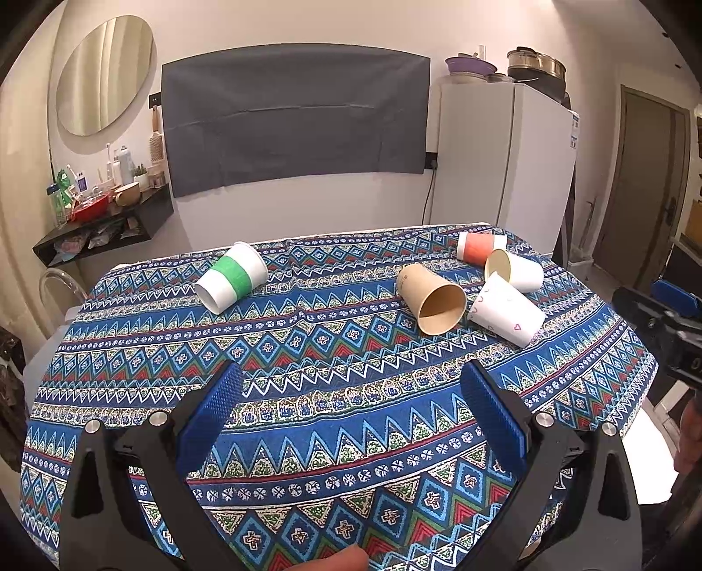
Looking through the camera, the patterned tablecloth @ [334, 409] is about 23.6cm away.
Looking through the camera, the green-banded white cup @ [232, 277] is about 33.2cm away.
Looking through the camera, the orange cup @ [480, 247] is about 44.1cm away.
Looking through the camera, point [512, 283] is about 36.0cm away.
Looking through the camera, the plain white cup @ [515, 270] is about 35.6cm away.
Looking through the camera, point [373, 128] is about 103.8cm away.
